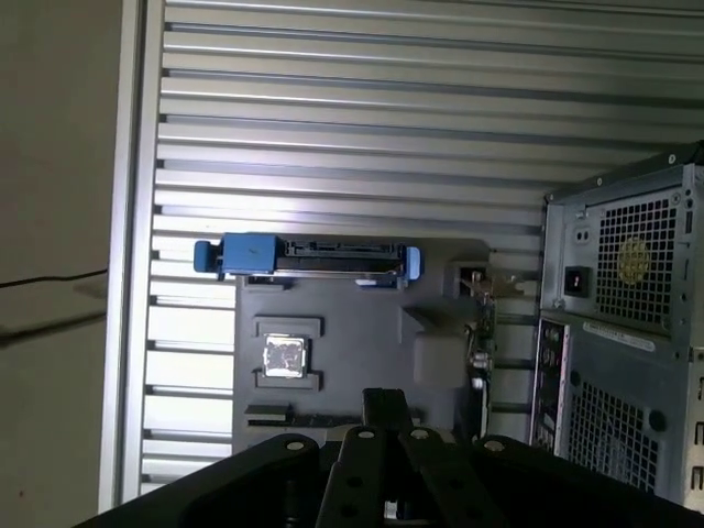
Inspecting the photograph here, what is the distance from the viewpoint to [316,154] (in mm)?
377

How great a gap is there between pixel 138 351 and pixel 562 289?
14.46 inches

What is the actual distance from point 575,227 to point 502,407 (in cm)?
16.7

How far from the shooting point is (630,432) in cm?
25.0

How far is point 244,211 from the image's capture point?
0.377 meters

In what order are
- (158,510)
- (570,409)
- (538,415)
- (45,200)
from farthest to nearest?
(45,200) → (538,415) → (570,409) → (158,510)

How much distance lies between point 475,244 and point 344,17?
0.227 metres

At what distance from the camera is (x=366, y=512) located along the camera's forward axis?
0.076 meters

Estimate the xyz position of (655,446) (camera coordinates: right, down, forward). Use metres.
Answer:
(0.161, 0.094, 0.229)

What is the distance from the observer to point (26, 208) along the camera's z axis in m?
1.167

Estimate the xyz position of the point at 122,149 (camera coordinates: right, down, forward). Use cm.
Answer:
(-19.9, -10.3, 37.3)

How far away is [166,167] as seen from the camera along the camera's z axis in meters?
0.377

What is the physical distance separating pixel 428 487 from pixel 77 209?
1.336m

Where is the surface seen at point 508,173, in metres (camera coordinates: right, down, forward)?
(0.136, -0.083, 0.378)

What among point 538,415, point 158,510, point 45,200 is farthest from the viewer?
point 45,200

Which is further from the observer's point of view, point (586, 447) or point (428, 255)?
point (428, 255)

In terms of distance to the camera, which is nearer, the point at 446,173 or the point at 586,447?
the point at 586,447

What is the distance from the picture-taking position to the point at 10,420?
3.803 ft

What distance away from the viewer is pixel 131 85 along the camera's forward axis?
371 millimetres

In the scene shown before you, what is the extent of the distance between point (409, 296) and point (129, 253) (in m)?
0.248

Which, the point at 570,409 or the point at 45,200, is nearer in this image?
the point at 570,409

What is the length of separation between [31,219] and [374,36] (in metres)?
1.195

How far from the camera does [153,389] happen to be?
0.380 m
